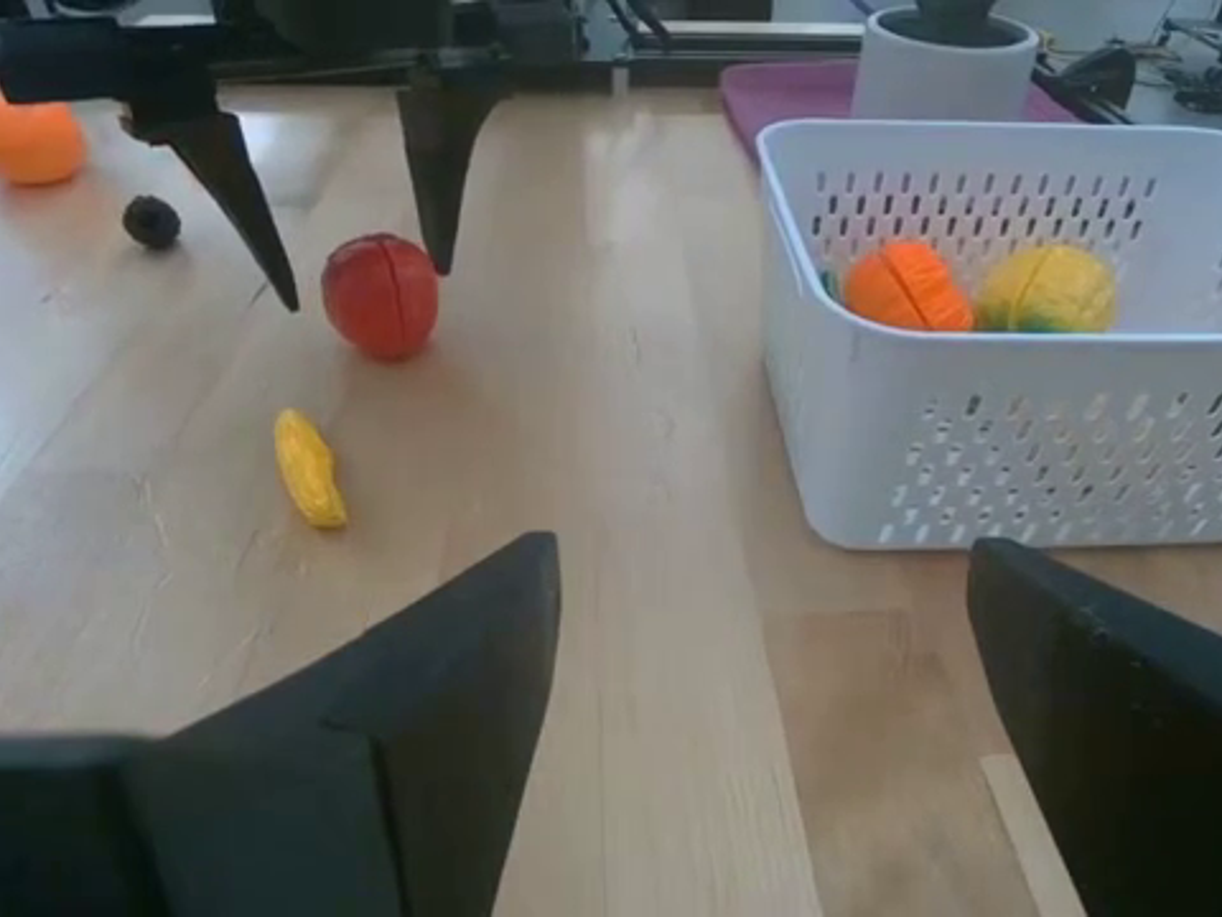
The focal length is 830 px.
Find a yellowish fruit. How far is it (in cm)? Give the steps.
Position in the image: (1047, 291)
Edges: (981, 289), (1113, 289)
Apparent span = 1113 - 981 = 132 px
True span: about 4.8 cm
Distance = focal length * true span / apparent span = 830 * 4.8 / 132 = 30.2 cm
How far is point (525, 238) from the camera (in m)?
0.425
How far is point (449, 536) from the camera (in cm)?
26.5
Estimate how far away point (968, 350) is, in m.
0.200
